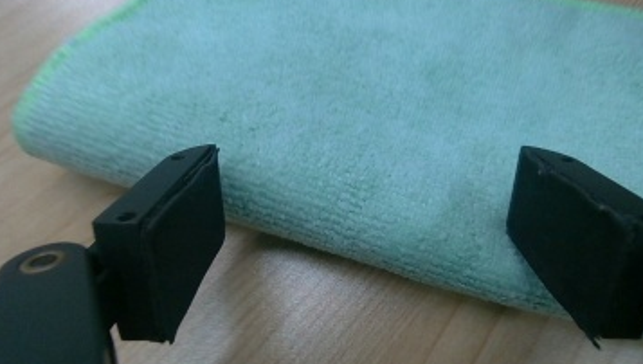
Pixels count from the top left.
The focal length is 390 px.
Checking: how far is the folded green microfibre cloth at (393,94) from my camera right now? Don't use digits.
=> twelve centimetres
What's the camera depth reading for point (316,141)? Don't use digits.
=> eleven centimetres
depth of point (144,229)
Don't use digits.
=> seven centimetres
